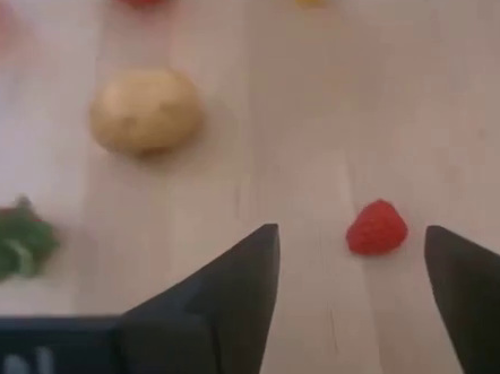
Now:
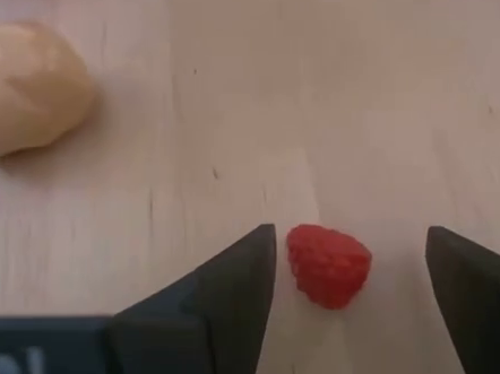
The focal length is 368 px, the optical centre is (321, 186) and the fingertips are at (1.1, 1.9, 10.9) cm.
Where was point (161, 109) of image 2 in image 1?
[244, 123]
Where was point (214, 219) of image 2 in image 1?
[278, 202]
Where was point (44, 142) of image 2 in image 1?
[171, 145]
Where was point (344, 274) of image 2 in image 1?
[381, 232]
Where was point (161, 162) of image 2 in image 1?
[243, 161]
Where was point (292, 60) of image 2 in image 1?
[337, 89]
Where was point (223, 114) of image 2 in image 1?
[286, 128]
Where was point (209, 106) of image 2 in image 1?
[277, 122]
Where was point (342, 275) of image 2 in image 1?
[379, 233]
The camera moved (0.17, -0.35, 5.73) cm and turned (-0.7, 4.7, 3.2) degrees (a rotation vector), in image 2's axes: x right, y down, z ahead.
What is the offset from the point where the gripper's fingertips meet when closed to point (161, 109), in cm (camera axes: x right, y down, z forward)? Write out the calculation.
Same point in image 1: (244, 123)
Lens distortion: small
Corrected for the turn = (244, 123) rotated by (0.7, -4.7, -3.2) degrees = (208, 122)
Disparity in x = 208 − 161 = 47 px
Pixels from centre = 208 − 321 = -113 px
Depth = (focal length × move right − pixels from centre × move ahead) / disparity = (368 × 0.17 − (-113) × 5.73) / 47 = (62.56 − (-647.49)) / 47 = 710.05 / 47 = 15.1 cm
Right of the camera = (x − centre x) × depth / focal length = (161 − 321) × 15.1 / 368 = -6.6 cm
Down from the camera = (y − centre y) × depth / focal length = (109 − 186) × 15.1 / 368 = -3.2 cm
From the fingertips = (right, down, depth) − fingertips = (-6.6, -3.2, 15.1) − (1.1, 1.9, 10.9) = (-7.7, -5.1, 4.2) cm
Between the fingers? no
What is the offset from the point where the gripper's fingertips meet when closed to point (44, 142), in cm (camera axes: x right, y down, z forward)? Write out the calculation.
Same point in image 1: (171, 145)
Lens distortion: small
Corrected for the turn = (171, 145) rotated by (0.7, -4.7, -3.2) degrees = (132, 148)
Disparity in x = 132 − 44 = 88 px
Pixels from centre = 132 − 321 = -189 px
Depth = (focal length × move right − pixels from centre × move ahead) / disparity = (368 × 0.17 − (-189) × 5.73) / 88 = (62.56 − (-1082.97)) / 88 = 1145.53 / 88 = 13.0 cm
Right of the camera = (x − centre x) × depth / focal length = (44 − 321) × 13.0 / 368 = -9.8 cm
Down from the camera = (y − centre y) × depth / focal length = (142 − 186) × 13.0 / 368 = -1.6 cm
From the fingertips = (right, down, depth) − fingertips = (-9.8, -1.6, 13.0) − (1.1, 1.9, 10.9) = (-10.9, -3.5, 2.1) cm
Between the fingers? no
